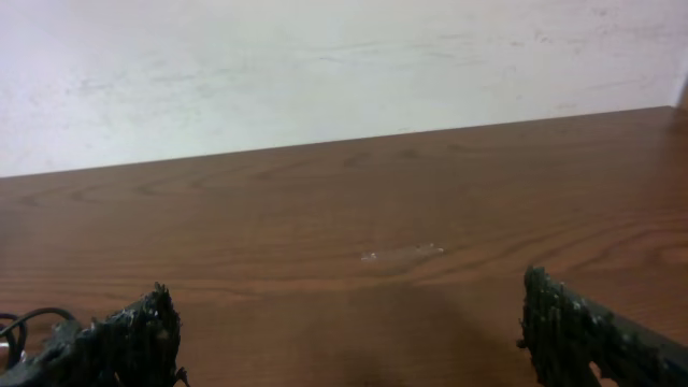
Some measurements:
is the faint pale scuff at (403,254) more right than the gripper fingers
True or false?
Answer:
true
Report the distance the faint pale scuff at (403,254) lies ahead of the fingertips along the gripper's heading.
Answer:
about 8.8 inches
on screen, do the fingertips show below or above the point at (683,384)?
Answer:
above
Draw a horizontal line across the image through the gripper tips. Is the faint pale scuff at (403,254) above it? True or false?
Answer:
true
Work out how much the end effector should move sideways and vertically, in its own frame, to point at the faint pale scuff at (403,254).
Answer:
right by 2.4 inches and down by 5.2 inches
